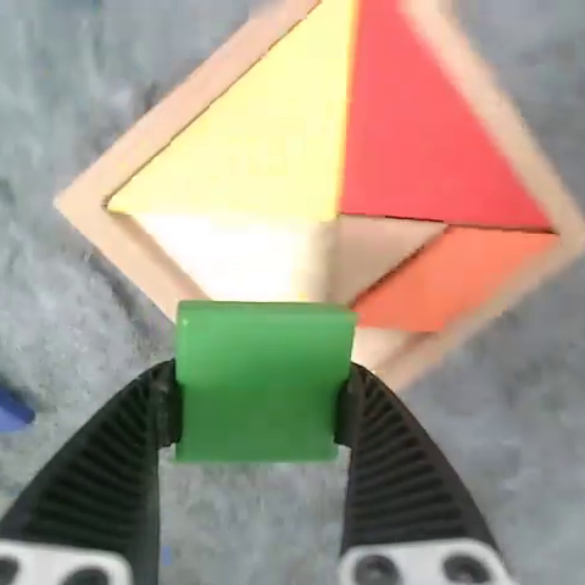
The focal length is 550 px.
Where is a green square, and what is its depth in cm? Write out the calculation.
Position in the image: (261, 366)
Edge pixels: (177, 380), (340, 384)
Size in the image = sqrt((340 - 177)^2 + (384 - 380)^2) = 163 px
Physical size: about 3.4 cm
Distance from the camera = focal length * physical size / size in the image = 550 * 3.4 / 163 = 11.5 cm
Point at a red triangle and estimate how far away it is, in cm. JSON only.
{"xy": [423, 161], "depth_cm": 16.6}
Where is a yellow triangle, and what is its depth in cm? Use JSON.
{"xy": [261, 152], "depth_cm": 16.2}
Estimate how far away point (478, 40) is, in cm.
16.8
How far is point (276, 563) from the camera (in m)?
0.22
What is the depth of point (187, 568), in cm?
21.9
